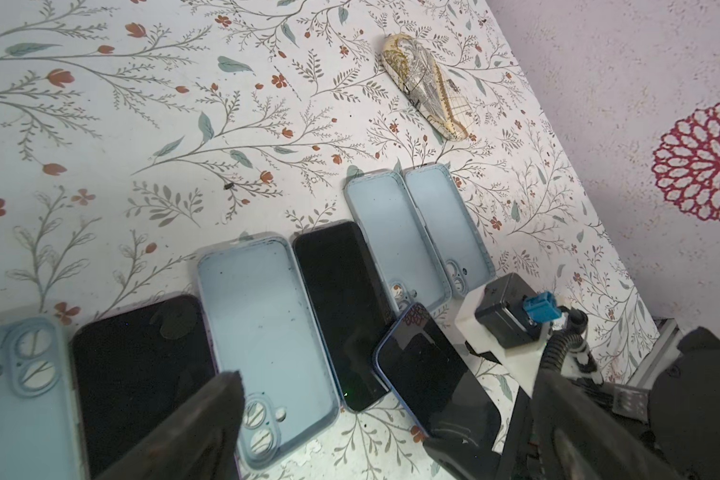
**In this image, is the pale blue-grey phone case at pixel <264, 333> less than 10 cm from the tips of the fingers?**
No

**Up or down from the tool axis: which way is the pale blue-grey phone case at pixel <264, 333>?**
Down

